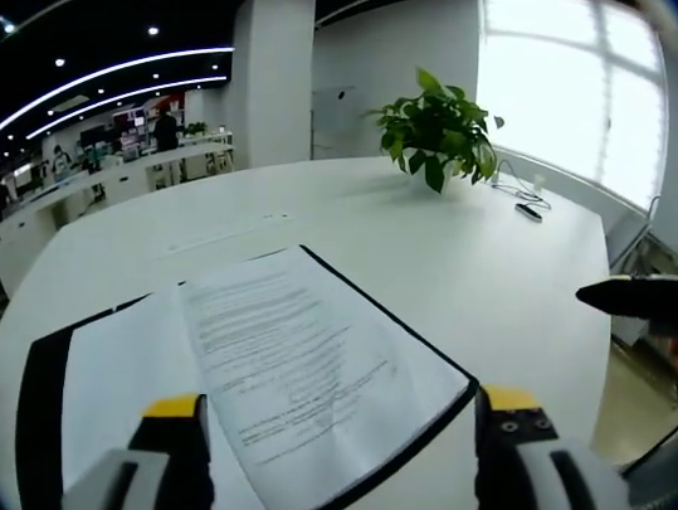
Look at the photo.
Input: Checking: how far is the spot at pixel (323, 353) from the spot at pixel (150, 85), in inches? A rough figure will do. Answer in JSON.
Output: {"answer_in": 271}
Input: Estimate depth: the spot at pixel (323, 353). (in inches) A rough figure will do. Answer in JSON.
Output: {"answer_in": 9}
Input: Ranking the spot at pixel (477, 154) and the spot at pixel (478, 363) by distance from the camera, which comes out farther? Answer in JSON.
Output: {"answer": "spot at pixel (477, 154)"}
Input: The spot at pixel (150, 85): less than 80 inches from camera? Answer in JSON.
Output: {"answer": false}
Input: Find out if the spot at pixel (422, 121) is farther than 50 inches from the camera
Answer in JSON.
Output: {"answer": false}
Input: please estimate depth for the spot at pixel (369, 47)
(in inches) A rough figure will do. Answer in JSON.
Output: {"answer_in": 98}
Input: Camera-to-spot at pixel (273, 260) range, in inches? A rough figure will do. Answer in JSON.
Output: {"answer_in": 14}
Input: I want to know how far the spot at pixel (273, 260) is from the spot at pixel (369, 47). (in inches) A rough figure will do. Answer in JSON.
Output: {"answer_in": 132}
